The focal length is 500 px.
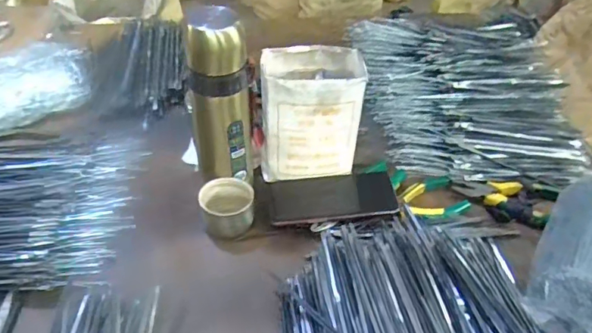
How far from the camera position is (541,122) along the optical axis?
2.201 feet

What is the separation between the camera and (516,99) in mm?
682

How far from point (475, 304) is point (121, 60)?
2.049ft

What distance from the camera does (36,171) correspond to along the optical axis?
1.995 feet

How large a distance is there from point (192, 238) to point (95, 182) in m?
0.150

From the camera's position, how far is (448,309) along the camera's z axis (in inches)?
17.82

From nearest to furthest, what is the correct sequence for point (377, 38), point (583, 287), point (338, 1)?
1. point (583, 287)
2. point (377, 38)
3. point (338, 1)

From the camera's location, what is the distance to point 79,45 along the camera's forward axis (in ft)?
2.969

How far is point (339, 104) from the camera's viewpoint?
56.6 centimetres

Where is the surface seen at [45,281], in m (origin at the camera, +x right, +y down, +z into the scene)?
(-0.255, 0.117, 0.505)

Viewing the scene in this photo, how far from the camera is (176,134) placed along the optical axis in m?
0.715

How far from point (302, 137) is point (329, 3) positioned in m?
1.684

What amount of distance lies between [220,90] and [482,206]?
1.157 feet

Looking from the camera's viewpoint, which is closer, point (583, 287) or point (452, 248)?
point (583, 287)

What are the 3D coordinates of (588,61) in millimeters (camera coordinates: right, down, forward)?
(617, -221, 1045)

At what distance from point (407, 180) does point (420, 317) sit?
25.8 cm

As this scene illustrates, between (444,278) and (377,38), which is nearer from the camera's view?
(444,278)

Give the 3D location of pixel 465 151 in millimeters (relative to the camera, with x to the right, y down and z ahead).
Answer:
(222, -19, 651)

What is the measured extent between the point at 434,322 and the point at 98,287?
0.332 metres

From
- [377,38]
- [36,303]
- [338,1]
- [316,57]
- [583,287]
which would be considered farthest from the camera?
[338,1]

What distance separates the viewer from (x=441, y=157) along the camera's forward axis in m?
0.652

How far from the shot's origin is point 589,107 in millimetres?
1073

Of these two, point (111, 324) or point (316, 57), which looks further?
point (316, 57)
